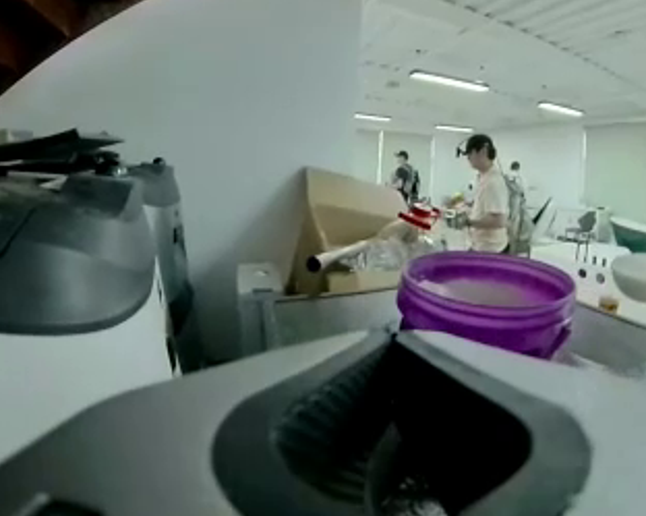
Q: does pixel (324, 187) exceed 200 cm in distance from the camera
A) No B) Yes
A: A
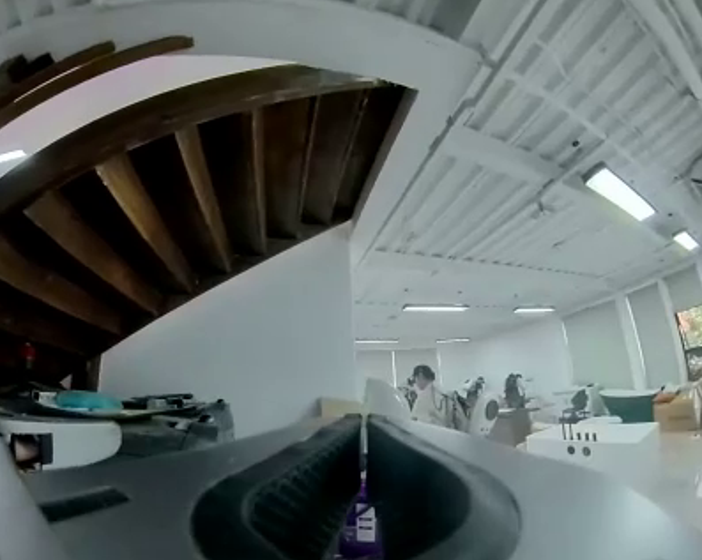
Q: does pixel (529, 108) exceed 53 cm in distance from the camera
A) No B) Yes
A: B
